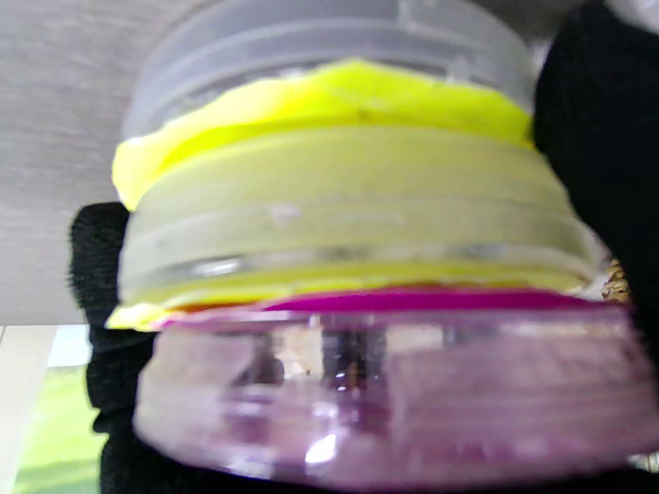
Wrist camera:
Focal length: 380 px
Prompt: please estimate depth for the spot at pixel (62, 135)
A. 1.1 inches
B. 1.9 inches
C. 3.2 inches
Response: C. 3.2 inches

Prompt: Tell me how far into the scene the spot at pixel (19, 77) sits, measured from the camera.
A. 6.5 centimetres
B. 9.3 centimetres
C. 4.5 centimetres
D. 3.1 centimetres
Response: A. 6.5 centimetres

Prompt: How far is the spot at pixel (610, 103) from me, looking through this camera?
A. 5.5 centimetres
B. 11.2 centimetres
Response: A. 5.5 centimetres

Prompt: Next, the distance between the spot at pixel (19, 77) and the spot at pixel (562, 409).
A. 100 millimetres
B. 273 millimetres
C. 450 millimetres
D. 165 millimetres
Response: A. 100 millimetres

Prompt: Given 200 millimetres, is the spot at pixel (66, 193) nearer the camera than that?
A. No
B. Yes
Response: B. Yes

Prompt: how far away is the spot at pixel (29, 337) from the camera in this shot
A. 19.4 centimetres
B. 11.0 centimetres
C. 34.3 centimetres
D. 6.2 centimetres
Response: C. 34.3 centimetres

